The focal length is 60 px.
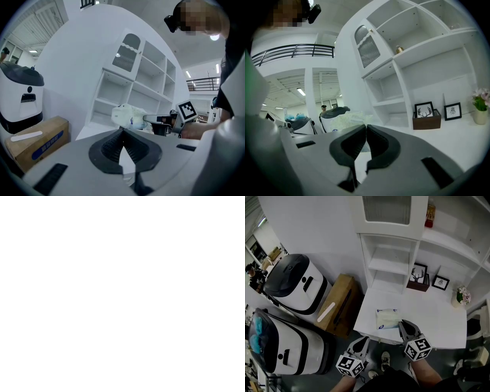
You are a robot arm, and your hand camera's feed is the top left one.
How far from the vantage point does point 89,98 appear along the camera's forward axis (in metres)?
0.642

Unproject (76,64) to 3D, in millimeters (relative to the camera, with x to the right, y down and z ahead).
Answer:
(-572, -417, 574)

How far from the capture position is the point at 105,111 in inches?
27.46

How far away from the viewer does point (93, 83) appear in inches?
25.44

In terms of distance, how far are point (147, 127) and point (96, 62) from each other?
81.4 centimetres

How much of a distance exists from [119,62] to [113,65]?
2.24 inches

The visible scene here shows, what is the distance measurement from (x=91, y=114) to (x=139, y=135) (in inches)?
20.09

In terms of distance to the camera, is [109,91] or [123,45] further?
[109,91]

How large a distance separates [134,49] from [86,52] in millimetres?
603

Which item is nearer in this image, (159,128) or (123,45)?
(159,128)

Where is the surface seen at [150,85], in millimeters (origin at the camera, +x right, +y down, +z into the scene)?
(426, -194, 857)

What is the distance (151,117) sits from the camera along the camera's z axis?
207mm

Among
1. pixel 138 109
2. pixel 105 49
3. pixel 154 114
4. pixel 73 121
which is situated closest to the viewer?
pixel 138 109

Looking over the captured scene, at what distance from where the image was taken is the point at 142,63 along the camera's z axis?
0.660 m

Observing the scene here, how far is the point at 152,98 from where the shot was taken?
0.908 meters

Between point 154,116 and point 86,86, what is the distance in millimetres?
713

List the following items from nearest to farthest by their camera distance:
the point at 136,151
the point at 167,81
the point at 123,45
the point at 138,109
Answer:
the point at 136,151
the point at 138,109
the point at 123,45
the point at 167,81

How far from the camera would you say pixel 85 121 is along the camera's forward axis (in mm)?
429

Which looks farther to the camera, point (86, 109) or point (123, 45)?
point (86, 109)

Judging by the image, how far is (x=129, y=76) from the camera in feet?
1.649

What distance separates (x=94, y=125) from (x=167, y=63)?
1.312m

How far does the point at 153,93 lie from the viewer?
67.4 centimetres

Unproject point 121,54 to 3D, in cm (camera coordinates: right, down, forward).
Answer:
(-0.8, -39.9, 48.2)
